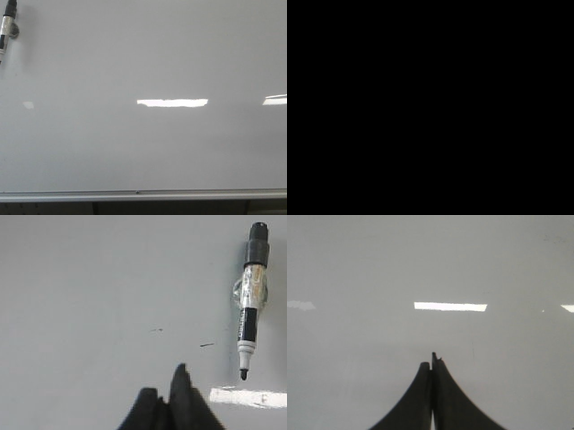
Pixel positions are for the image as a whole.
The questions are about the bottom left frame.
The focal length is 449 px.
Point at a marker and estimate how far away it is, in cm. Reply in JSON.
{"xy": [253, 293], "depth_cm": 36.6}
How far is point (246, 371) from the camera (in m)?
0.35
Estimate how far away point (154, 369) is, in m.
0.38
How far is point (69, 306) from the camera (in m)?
0.39
